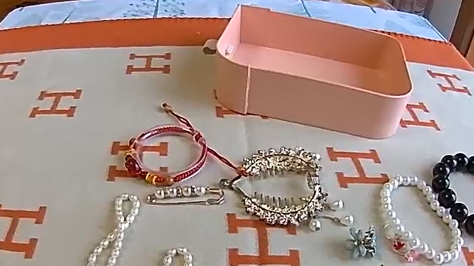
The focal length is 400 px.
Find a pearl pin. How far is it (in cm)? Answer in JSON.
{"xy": [186, 196], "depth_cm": 28.1}
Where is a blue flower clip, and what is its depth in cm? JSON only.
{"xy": [361, 241], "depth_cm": 24.2}
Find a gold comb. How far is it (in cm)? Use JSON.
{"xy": [283, 186], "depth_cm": 28.8}
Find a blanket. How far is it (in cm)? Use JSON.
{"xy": [43, 163], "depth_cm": 30.8}
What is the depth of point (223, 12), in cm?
49.8
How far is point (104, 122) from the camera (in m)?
0.34
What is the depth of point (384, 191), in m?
0.28
